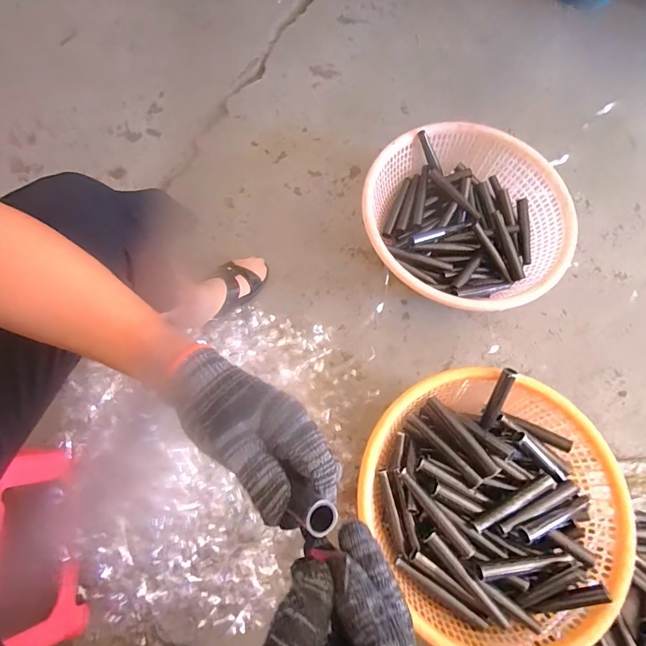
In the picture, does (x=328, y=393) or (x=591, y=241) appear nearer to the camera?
(x=328, y=393)

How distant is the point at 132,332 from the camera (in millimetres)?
272

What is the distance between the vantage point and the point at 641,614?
25.78 inches

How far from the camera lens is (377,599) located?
19.9 centimetres

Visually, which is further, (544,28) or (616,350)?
(544,28)

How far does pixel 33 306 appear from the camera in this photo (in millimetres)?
270

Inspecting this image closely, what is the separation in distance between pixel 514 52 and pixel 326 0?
1.708 ft

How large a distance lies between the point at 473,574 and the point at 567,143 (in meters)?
0.959

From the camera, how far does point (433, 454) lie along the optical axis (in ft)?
2.272

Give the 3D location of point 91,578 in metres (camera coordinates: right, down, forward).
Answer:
(-0.347, 0.384, 0.592)

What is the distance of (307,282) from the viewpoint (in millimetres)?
831

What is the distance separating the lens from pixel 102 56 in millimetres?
1003

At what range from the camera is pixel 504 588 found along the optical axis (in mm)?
613

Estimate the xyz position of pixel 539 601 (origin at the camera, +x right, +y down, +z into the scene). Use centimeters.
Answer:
(31.7, 40.8, 57.8)

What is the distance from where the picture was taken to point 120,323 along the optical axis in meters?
0.270

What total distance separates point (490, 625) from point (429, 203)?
0.769 metres

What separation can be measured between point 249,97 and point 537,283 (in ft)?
2.584

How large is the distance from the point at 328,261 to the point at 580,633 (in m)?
0.720

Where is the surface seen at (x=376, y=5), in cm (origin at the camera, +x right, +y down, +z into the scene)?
(14.8, -87.3, 108.5)

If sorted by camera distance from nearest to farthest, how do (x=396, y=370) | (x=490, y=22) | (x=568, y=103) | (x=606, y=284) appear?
1. (x=396, y=370)
2. (x=606, y=284)
3. (x=568, y=103)
4. (x=490, y=22)

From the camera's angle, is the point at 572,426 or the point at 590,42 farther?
the point at 590,42

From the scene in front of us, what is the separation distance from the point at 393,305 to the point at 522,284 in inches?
9.85

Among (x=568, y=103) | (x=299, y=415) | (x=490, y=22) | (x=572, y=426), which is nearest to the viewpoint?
(x=299, y=415)
